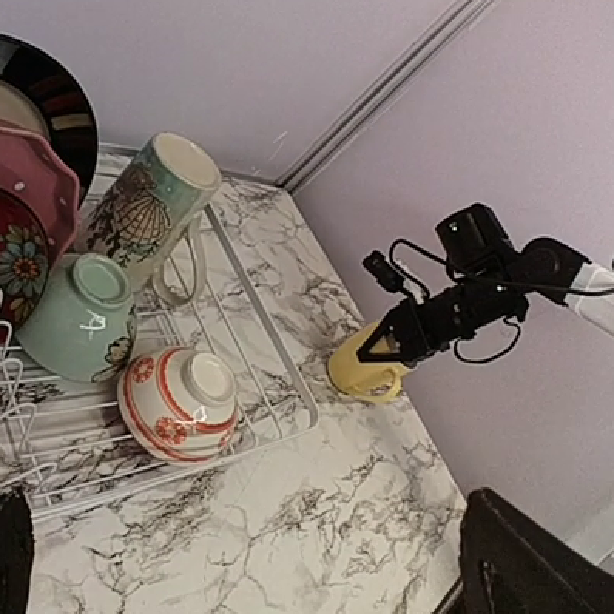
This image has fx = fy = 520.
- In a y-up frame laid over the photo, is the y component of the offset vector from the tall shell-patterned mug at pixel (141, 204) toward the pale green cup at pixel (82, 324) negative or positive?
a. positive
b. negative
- b. negative
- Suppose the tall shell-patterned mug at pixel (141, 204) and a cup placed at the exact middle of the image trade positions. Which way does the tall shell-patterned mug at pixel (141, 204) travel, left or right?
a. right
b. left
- a. right
